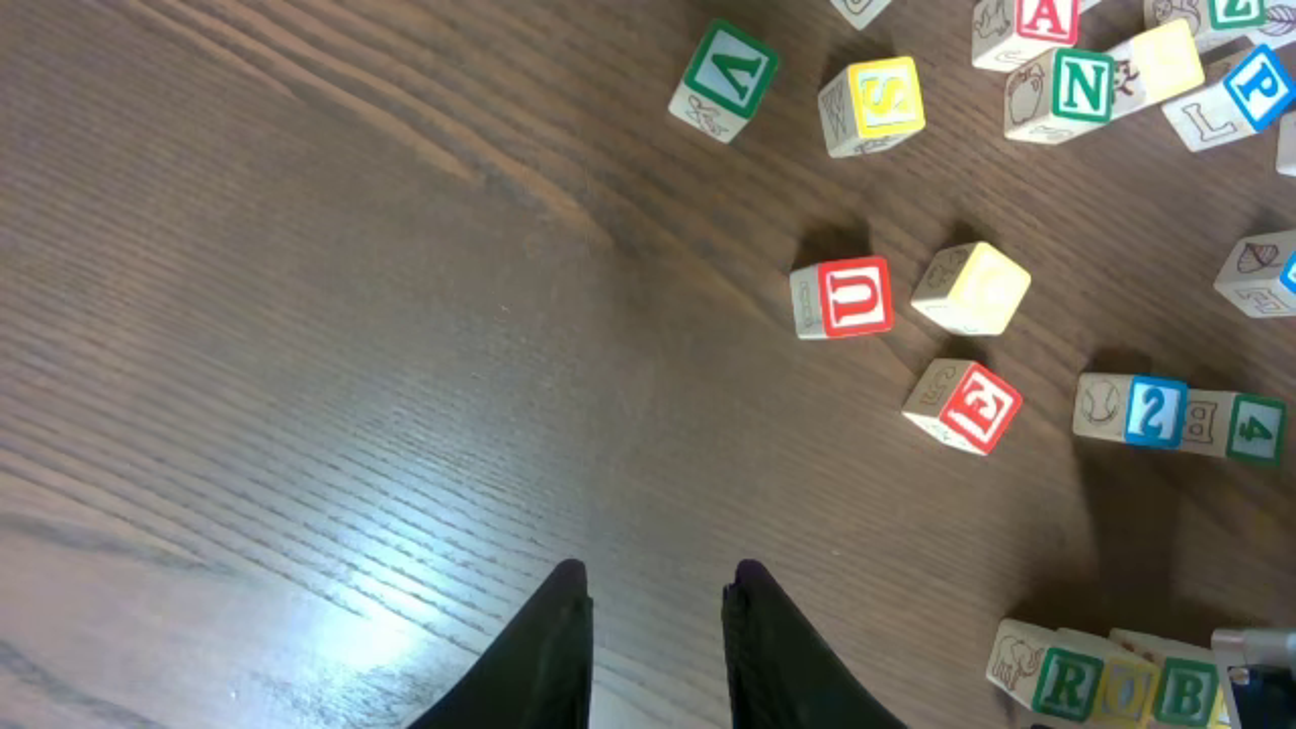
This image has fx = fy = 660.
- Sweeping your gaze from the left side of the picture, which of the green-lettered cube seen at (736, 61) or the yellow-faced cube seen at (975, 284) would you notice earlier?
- the green-lettered cube
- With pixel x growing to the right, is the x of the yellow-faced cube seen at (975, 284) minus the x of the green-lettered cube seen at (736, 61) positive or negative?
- positive
